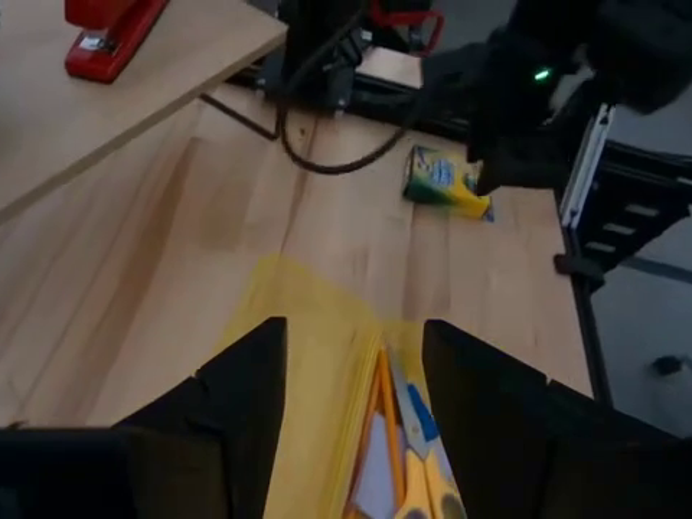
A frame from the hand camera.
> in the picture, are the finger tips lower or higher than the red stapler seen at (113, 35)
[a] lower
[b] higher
[a]
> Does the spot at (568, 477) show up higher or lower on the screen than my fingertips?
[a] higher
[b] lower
[b]
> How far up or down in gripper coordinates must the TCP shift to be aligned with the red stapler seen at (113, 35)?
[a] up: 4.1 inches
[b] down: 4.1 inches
[a]
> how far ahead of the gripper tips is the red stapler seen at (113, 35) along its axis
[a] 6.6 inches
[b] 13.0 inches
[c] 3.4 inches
[b]
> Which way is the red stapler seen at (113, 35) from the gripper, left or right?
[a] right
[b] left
[b]
